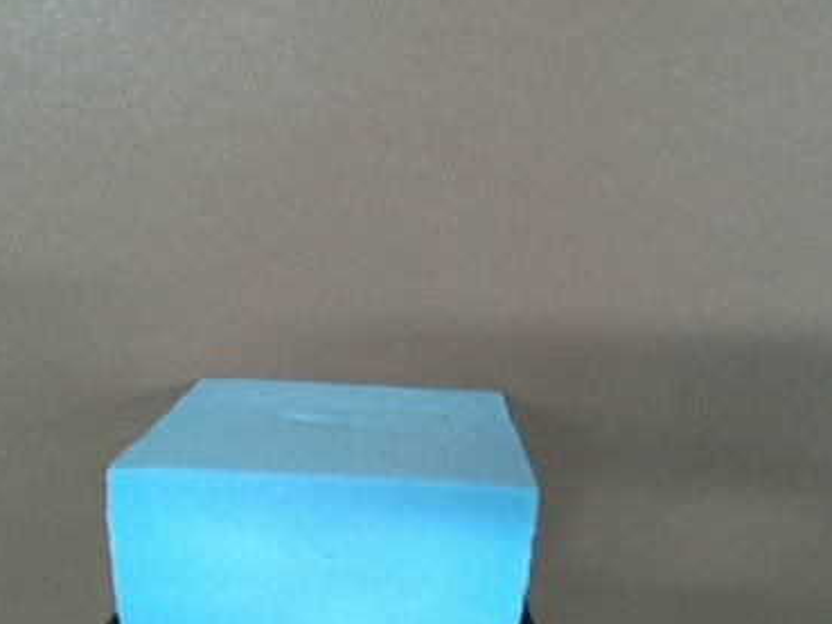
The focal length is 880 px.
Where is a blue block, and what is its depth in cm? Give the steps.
Location: (323, 541)
Endpoints: (118, 610), (520, 616)
Size in the image = sqrt((520 - 118)^2 + (616 - 610)^2) = 402 px
Actual size ≈ 5.8 cm
Depth = focal length * actual size / size in the image = 880 * 5.8 / 402 = 12.7 cm
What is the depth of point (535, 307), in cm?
17.6
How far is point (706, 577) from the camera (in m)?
0.18
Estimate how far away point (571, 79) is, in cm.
17.1
